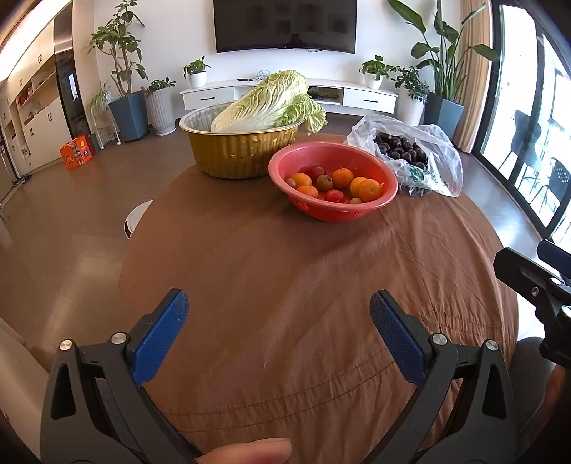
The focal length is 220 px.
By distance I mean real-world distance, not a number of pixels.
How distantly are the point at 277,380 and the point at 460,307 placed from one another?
241 mm

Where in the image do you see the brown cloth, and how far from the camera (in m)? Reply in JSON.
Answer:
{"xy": [303, 278], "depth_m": 0.244}

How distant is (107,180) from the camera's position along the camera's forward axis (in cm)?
140.5

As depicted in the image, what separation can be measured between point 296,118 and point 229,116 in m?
0.12

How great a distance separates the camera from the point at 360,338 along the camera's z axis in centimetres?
19.1

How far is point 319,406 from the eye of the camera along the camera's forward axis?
14.4cm

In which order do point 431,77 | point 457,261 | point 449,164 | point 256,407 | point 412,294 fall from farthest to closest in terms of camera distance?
point 431,77 > point 449,164 > point 457,261 > point 412,294 > point 256,407

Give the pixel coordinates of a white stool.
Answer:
(137, 218)

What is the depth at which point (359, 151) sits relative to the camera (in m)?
0.36

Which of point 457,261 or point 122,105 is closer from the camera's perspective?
point 457,261

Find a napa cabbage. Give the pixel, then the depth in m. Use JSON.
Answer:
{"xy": [268, 104], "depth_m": 0.334}

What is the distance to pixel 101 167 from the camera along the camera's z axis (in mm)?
1612

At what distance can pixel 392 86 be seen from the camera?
1.64 meters

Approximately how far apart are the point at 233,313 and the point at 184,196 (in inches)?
9.24

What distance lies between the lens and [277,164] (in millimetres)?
320

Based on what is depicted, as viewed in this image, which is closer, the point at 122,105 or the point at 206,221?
the point at 206,221

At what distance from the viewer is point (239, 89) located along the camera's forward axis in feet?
5.76

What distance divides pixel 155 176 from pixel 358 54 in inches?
83.83

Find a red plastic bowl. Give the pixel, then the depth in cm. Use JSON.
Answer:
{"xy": [385, 178], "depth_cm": 30.6}

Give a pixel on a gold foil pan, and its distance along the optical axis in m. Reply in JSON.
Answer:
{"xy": [236, 154], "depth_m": 0.342}

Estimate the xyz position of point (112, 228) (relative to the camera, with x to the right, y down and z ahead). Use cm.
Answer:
(-97.7, -0.1, 102.5)

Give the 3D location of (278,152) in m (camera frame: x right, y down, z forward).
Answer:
(0.000, -0.123, 0.342)
